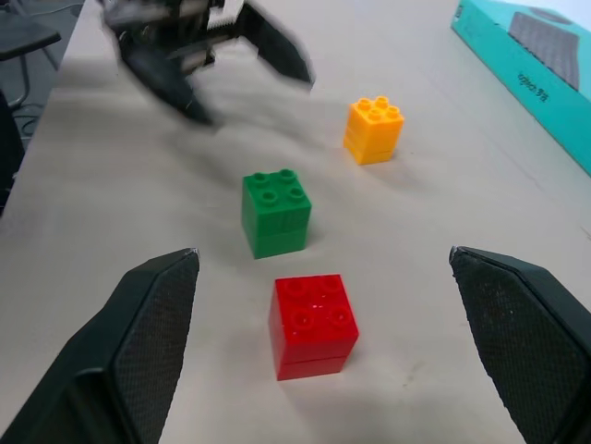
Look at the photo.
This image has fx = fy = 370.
[request] Give your best guess for how wide the small studded yellow-orange plastic cube at 374,125 is. Use cm. Round it. Tell me briefly.
[reply] Around 4 cm, I'd say.
[request] distance camera the small studded yellow-orange plastic cube at 374,125
Use cm. Round it. Tell me briefly.
[reply] That's 26 cm.
[request] From the camera's point of view, which is nearer: the red cube at 315,333 or the green cube at 275,203? Tell me briefly.
[reply] The red cube is in front.
